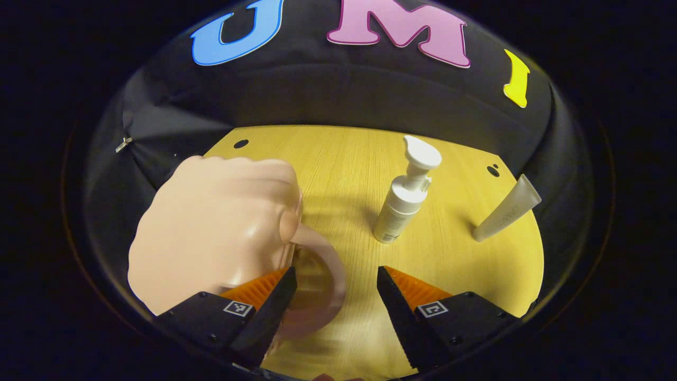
Query: What is the distance between the camera and the spot at pixel <459, 192>?
(a) 19.1 inches
(b) 12.7 inches
(c) 5.7 inches
(d) 8.5 inches
Result: b
Query: Tell me the distance from the viewpoint to the spot at pixel <404, 281>.
(a) 2.1 inches
(b) 4.2 inches
Result: b
Query: Can you tell how far the spot at pixel <313, 228> is from the camera?
(a) 16.4 inches
(b) 11.0 inches
Result: b
Query: Estimate the real-world distance between the spot at pixel <381, 263> and the spot at pixel <459, 192>.
(a) 5.6 inches
(b) 10.4 inches
Result: b
Query: Compare the spot at pixel <381, 263> with the spot at pixel <445, 198>: which one is closer to the camera?
(a) the spot at pixel <381, 263>
(b) the spot at pixel <445, 198>
Result: a
Query: Give me the range from the camera to the spot at pixel <466, 237>.
(a) 5.9 inches
(b) 10.0 inches
(c) 3.5 inches
(d) 16.8 inches
Result: b
Query: Can you tell how far the spot at pixel <435, 223> is from the camera?
(a) 23.8 inches
(b) 10.9 inches
Result: b
